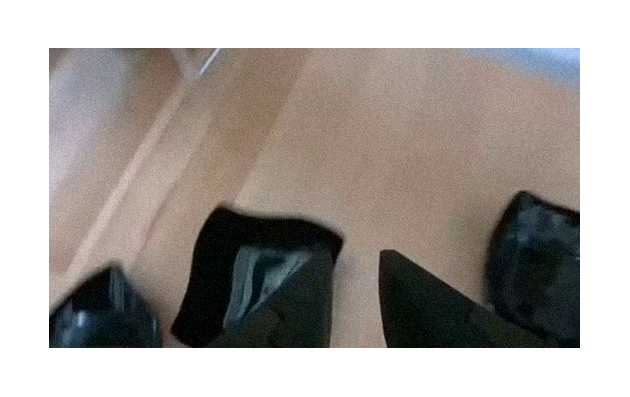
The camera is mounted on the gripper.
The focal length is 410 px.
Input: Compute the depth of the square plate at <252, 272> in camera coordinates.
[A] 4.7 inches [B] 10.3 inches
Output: [B] 10.3 inches
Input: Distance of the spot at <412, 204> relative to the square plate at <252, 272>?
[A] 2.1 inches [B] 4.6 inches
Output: [B] 4.6 inches
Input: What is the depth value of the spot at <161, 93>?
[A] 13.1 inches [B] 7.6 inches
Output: [A] 13.1 inches
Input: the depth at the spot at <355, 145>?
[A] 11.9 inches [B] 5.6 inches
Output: [A] 11.9 inches
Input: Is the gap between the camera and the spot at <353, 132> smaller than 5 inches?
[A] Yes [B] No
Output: [B] No
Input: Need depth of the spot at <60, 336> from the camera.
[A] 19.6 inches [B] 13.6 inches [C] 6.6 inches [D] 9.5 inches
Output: [D] 9.5 inches
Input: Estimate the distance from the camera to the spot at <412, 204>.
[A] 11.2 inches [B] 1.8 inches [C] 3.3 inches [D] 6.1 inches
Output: [A] 11.2 inches
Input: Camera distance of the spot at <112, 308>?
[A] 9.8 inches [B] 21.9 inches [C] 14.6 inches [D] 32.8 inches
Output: [A] 9.8 inches
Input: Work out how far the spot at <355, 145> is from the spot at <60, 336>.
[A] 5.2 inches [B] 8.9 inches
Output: [B] 8.9 inches
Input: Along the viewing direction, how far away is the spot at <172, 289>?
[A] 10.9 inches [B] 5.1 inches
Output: [A] 10.9 inches
